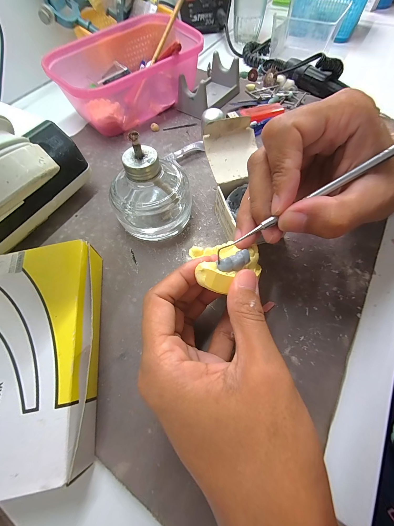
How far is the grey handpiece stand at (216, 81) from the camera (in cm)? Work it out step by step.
Edge pixels: (177, 109), (239, 65)
Physical size ~ 11.2 cm
Size in the image = sqrt((239 - 177)**2 + (109 - 65)**2) = 76 px
Focal length ~ 210 px
Depth = focal length * physical size / size in the image = 210 * 11.2 / 76 = 30.9 cm
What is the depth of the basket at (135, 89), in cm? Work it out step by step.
Edge pixels: (66, 98), (203, 39)
Physical size ~ 21.1 cm
Size in the image = sqrt((203 - 66)**2 + (98 - 39)**2) = 149 px
Depth = focal length * physical size / size in the image = 210 * 21.1 / 149 = 29.7 cm
